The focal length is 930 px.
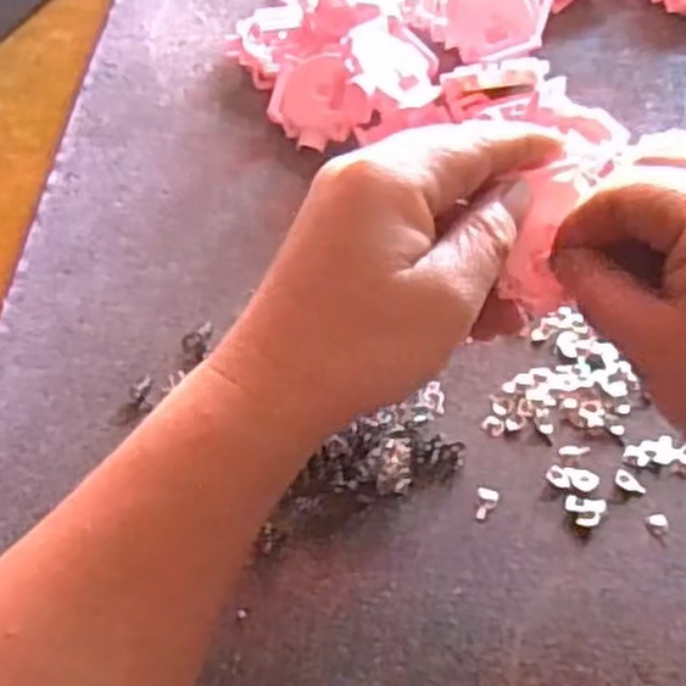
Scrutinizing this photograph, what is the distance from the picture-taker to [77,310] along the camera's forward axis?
42.0 cm

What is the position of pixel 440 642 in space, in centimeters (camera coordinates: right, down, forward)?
(3.4, 10.5, 32.0)

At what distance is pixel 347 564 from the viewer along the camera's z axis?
339 mm

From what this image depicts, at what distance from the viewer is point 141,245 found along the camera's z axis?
44.3 cm

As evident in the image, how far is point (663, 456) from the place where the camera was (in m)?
0.360

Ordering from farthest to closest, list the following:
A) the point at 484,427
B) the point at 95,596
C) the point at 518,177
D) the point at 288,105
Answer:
the point at 288,105
the point at 484,427
the point at 518,177
the point at 95,596

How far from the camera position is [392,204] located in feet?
0.917

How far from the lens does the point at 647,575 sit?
0.331 m

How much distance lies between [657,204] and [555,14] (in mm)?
297

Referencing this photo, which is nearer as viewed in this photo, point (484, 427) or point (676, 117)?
point (484, 427)

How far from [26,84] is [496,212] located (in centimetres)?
32.3

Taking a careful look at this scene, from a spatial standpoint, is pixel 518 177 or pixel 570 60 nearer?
pixel 518 177

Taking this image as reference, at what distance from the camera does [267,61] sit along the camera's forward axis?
498 millimetres

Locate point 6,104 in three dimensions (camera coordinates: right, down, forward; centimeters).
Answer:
(-17.6, -12.5, 50.8)

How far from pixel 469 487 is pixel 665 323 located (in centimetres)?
11.4

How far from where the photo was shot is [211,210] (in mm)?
456

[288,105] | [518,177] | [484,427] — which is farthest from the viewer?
[288,105]

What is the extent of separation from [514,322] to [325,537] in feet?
0.347

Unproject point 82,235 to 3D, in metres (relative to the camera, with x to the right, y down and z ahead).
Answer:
(-0.121, -0.049, 0.446)

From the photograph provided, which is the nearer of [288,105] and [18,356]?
[18,356]

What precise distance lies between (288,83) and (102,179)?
0.339ft

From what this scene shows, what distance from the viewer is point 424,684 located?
31.2cm

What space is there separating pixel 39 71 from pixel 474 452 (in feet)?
1.096
